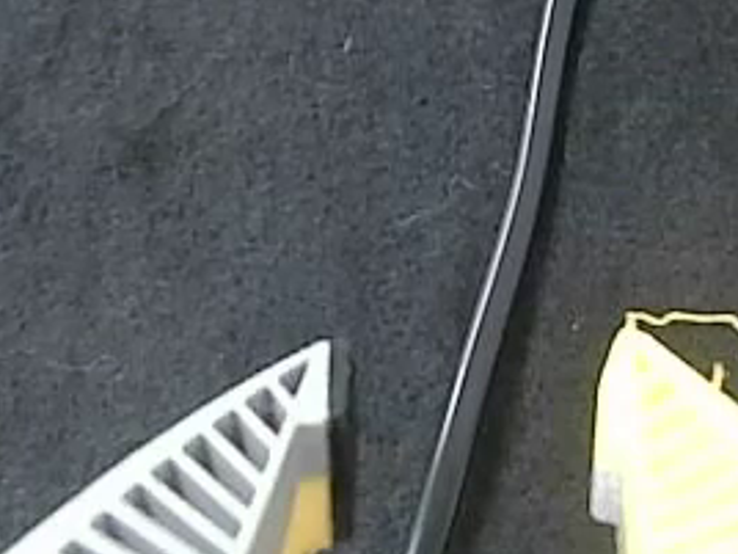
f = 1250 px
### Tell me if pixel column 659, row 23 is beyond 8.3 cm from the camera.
yes

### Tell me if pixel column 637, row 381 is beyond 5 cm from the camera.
yes

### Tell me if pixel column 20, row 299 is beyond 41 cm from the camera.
no

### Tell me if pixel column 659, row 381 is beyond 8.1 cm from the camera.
yes

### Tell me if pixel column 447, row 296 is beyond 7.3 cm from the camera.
yes

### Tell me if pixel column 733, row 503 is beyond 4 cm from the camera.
yes

